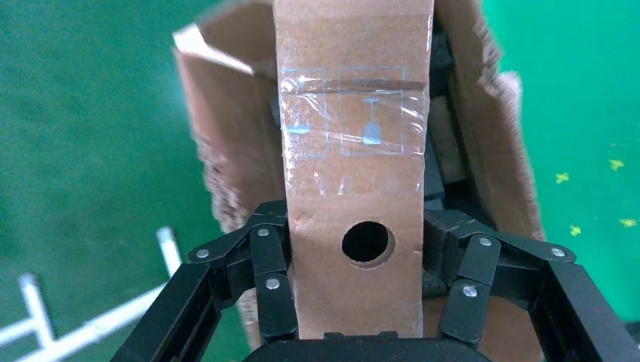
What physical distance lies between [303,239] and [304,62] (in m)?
0.066

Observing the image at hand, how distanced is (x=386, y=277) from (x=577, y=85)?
44.4 centimetres

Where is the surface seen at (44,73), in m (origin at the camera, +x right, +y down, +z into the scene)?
(-0.486, -0.196, 0.571)

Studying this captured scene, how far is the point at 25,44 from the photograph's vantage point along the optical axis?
1.875 feet

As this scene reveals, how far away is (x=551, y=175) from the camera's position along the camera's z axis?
1.419 ft

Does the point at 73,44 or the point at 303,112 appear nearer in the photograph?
the point at 303,112

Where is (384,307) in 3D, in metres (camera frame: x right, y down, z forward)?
(0.026, 0.051, 0.135)

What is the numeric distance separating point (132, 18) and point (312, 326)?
0.578 meters

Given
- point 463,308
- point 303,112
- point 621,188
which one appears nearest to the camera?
point 463,308

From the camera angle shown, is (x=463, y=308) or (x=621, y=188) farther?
(x=621, y=188)

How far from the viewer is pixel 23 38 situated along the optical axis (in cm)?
57.1

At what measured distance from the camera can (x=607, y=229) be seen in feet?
1.383

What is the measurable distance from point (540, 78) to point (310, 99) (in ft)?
1.423

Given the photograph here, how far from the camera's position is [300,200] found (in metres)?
0.127

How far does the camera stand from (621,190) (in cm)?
41.7

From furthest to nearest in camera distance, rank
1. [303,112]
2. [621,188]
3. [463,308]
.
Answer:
[621,188] > [303,112] > [463,308]

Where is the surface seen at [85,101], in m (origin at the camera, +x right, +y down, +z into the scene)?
(-0.403, -0.144, 0.558)

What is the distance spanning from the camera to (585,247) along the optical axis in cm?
43.0

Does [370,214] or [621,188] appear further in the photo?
[621,188]

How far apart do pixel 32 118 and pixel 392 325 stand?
741 mm

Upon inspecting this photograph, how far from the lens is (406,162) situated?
0.122 metres

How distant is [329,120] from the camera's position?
0.394 feet

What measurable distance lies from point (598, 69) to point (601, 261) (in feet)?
0.810
